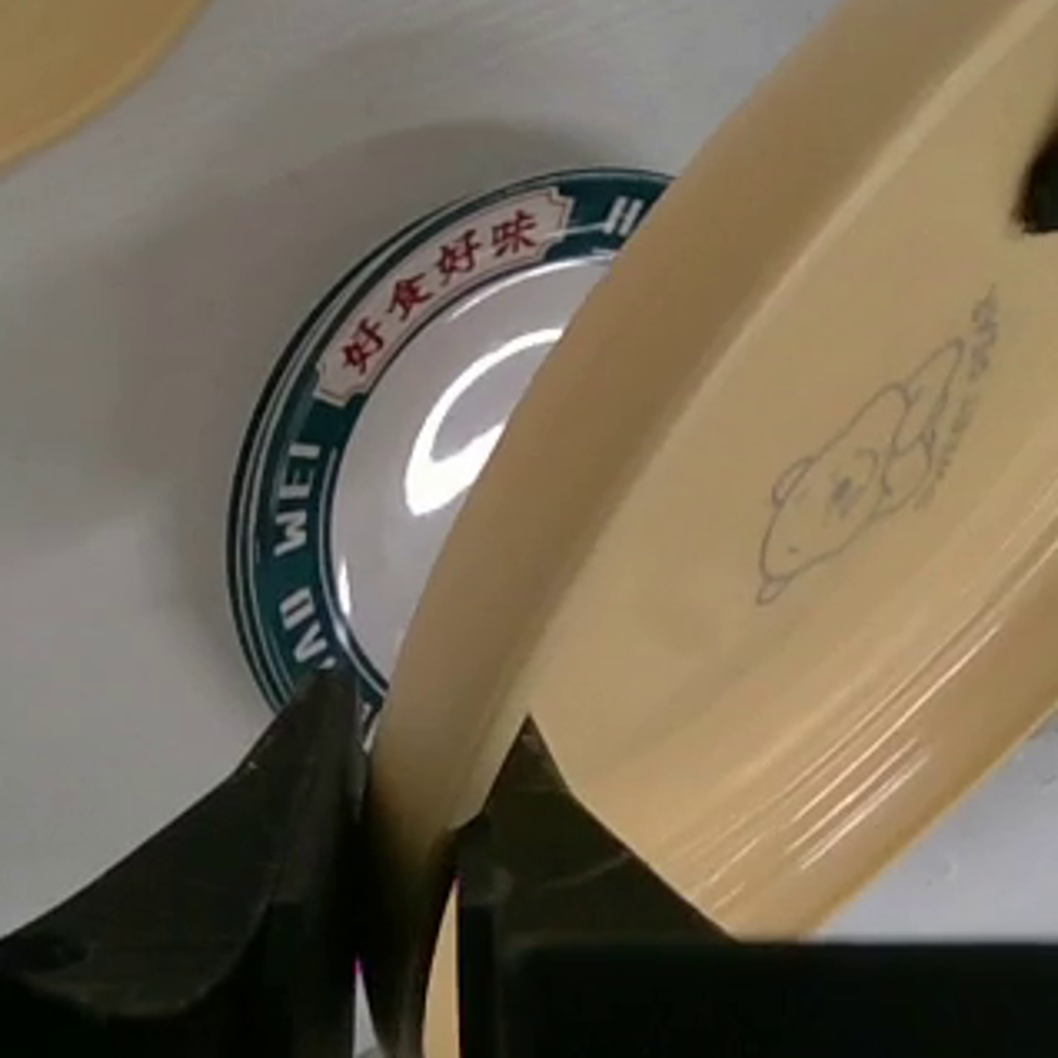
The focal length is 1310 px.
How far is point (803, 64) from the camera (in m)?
0.099
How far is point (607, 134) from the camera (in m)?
0.339
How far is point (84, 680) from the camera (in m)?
0.328
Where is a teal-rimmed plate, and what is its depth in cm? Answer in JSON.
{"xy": [387, 384], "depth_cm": 31.9}
